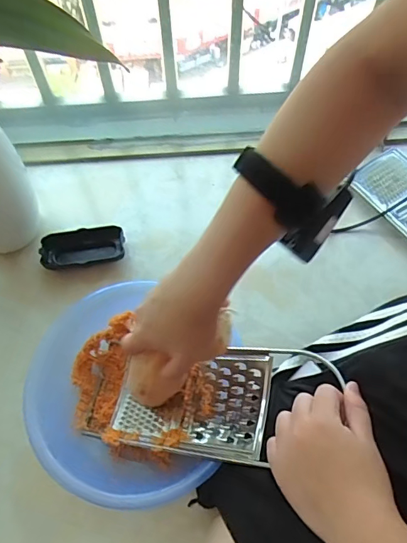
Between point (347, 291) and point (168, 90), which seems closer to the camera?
point (347, 291)

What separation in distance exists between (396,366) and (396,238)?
30.6 cm

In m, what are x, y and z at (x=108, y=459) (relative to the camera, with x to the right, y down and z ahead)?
(-0.103, 0.203, 0.468)

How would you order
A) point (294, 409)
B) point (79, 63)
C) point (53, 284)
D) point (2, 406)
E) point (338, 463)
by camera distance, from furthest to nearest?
point (79, 63)
point (53, 284)
point (2, 406)
point (294, 409)
point (338, 463)

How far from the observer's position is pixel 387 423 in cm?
34.8

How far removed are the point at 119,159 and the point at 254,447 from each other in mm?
481

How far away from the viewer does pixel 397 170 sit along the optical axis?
25.46 inches

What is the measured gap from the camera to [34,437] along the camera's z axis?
422 mm

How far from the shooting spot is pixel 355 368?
1.254 feet

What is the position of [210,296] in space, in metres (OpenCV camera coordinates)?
(0.006, 0.020, 0.344)

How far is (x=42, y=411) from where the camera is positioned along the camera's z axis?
453 millimetres

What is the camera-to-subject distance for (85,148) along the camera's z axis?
686 mm

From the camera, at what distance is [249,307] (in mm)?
565

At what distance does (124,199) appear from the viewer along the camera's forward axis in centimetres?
65.5

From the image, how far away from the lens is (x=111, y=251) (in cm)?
61.1

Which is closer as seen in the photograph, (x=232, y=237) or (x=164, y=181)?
(x=232, y=237)

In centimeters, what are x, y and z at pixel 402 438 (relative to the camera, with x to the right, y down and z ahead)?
(15.6, 13.1, 33.9)

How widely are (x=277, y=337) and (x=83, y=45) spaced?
0.391m

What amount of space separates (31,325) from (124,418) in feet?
0.602

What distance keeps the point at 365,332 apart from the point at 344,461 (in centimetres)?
15.1

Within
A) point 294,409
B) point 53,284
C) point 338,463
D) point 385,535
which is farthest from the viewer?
point 53,284

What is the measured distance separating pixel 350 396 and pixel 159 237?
14.05 inches
